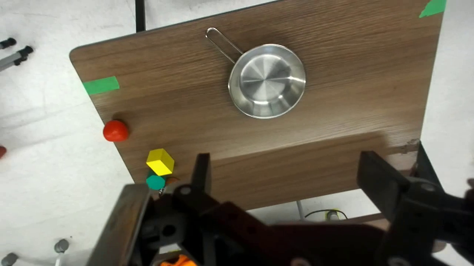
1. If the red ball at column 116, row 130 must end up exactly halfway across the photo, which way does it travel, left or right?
Right
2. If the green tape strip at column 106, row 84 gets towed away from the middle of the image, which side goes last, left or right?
Right
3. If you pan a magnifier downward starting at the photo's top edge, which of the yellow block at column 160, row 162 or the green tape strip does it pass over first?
The green tape strip
